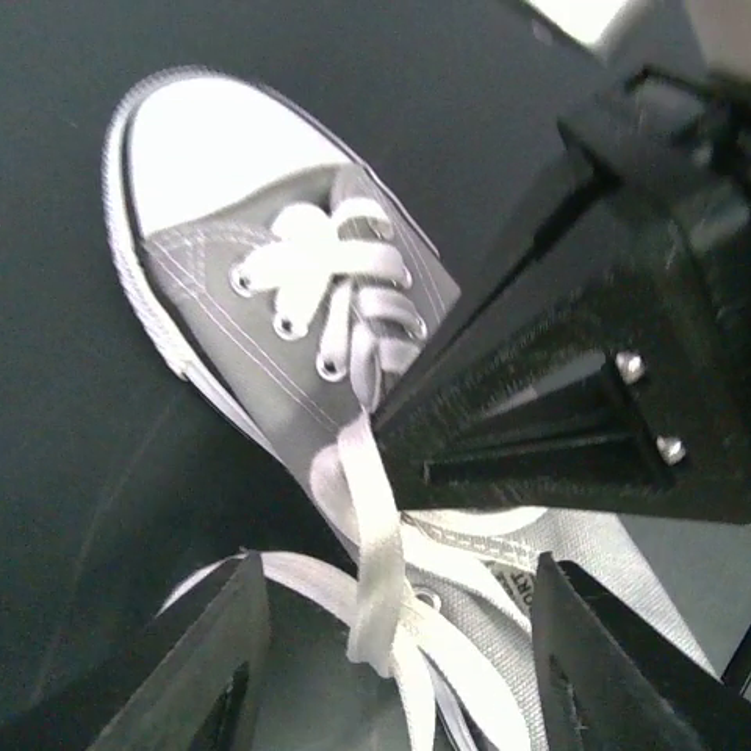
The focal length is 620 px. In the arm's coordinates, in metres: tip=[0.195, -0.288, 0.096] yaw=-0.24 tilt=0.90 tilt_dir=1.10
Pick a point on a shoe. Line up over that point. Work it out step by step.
Shoe: at (269, 344)
Where the gripper would land: (368, 602)
Error right in the image ≈ -0.022 m
Error up in the image ≈ 0.065 m
Image right, in the arm's axes = (cos(yaw), sin(yaw)) = (cos(-0.24), sin(-0.24)) = (0.971, -0.238)
Image up, in the arm's axes = (-sin(yaw), cos(yaw)) = (0.238, 0.971)
Move = error right · image right + error up · image up = -0.022 · (0.971, -0.238) + 0.065 · (0.238, 0.971) = (-0.006, 0.068) m
Target = tip + move = (0.195, -0.288) + (-0.006, 0.068) = (0.189, -0.220) m
Distance to move = √((-0.006)² + 0.068²) = 0.068 m
Lined up before moving (within 0.02 m)? 0.068 ≥ 0.02, so no
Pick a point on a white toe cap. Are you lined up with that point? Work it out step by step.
White toe cap: at (215, 149)
Where the gripper would land: (368, 602)
Error right in the image ≈ -0.044 m
Error up in the image ≈ 0.124 m
Image right, in the arm's axes = (cos(yaw), sin(yaw)) = (cos(-0.24), sin(-0.24)) = (0.971, -0.238)
Image up, in the arm's axes = (-sin(yaw), cos(yaw)) = (0.238, 0.971)
Move = error right · image right + error up · image up = -0.044 · (0.971, -0.238) + 0.124 · (0.238, 0.971) = (-0.013, 0.131) m
Target = tip + move = (0.195, -0.288) + (-0.013, 0.131) = (0.182, -0.157) m
Distance to move = √((-0.013)² + 0.131²) = 0.132 m
Lined up (within 0.02 m)? 0.132 ≥ 0.02, so no
